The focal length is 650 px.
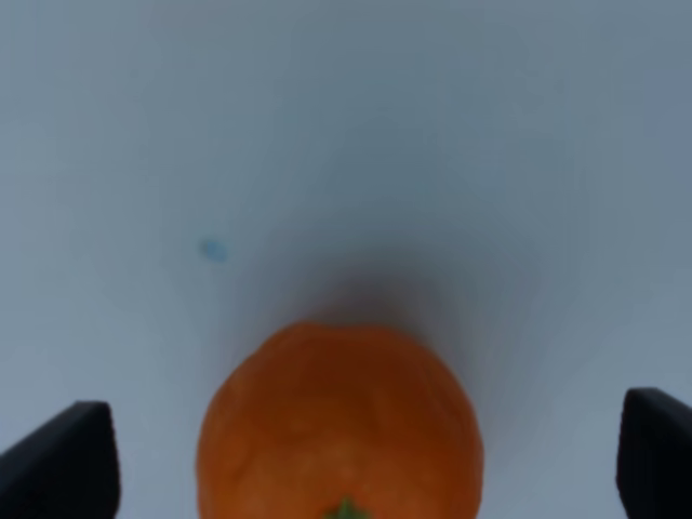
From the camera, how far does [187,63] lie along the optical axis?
197mm

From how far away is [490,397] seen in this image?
207 mm

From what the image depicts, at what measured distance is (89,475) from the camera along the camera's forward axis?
0.355 ft

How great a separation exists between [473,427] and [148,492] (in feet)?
0.355

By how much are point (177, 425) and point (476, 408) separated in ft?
0.314

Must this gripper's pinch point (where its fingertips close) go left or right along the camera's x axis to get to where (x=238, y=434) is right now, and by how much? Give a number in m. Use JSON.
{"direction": "left", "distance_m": 0.030}

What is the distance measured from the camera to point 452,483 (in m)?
0.163

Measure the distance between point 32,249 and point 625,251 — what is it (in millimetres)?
183

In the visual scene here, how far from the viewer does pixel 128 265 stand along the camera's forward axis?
0.205m

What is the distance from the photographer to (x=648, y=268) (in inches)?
7.91

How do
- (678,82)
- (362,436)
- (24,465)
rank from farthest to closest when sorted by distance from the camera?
(678,82) > (362,436) > (24,465)

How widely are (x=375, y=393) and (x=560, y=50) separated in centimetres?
11.5

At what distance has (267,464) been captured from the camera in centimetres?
15.4

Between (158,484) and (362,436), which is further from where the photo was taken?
(158,484)

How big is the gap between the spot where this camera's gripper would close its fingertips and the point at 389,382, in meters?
0.050

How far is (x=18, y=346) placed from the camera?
209 millimetres

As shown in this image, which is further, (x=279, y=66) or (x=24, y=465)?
(x=279, y=66)

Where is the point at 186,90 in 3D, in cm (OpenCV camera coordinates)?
(-4.8, -5.2, 19.8)

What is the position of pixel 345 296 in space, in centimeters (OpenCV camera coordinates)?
(0.0, 1.0, 20.5)

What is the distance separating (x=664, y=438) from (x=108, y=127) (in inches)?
6.70

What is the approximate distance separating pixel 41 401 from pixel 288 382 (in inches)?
3.79

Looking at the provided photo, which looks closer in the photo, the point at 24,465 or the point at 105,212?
the point at 24,465

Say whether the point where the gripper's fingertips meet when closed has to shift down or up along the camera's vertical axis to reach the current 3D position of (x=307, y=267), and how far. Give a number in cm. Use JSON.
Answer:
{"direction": "up", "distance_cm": 2.9}

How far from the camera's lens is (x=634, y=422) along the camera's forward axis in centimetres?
11.3

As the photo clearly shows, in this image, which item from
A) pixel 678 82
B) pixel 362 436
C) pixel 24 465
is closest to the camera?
pixel 24 465

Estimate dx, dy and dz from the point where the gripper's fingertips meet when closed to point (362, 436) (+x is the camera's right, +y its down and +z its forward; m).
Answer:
(0.000, 0.011, 0.037)

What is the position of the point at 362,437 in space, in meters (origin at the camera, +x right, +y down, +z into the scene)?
(0.004, 0.042, 0.157)
